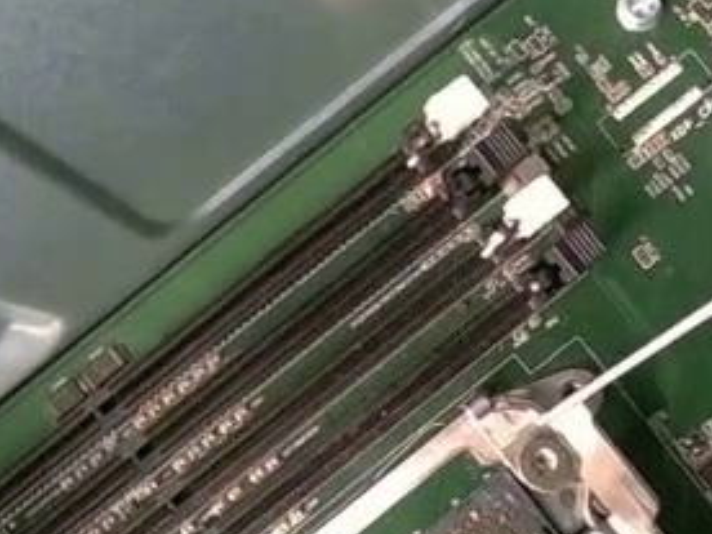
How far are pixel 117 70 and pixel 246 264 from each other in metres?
0.068

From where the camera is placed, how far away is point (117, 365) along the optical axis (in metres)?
0.183

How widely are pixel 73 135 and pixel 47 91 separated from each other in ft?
0.041

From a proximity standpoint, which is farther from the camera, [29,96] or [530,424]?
[530,424]

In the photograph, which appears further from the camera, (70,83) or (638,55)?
(638,55)

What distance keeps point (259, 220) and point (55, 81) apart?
0.247ft

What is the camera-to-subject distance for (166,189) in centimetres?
15.8

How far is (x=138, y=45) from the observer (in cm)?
11.8

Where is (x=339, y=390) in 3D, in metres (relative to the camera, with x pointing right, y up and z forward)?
(-0.003, -0.022, 0.179)

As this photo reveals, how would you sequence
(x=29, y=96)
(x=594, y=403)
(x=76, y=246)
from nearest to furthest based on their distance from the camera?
(x=29, y=96) → (x=76, y=246) → (x=594, y=403)

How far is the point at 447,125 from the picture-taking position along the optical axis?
0.549 feet

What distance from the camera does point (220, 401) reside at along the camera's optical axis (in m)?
0.179

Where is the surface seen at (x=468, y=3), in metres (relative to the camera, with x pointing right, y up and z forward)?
(0.020, 0.045, 0.181)

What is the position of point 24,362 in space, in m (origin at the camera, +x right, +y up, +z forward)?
(-0.058, -0.017, 0.183)

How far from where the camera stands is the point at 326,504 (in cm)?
17.7

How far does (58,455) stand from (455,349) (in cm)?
7.2

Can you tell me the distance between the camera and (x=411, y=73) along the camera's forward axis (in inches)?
7.34

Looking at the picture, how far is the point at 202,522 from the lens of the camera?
0.178 m

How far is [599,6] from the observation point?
18.6 cm

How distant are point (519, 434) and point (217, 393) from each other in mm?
53

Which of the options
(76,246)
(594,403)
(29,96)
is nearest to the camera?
(29,96)

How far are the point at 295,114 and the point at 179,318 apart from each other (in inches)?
1.66

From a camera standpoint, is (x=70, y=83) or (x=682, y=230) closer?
(x=70, y=83)
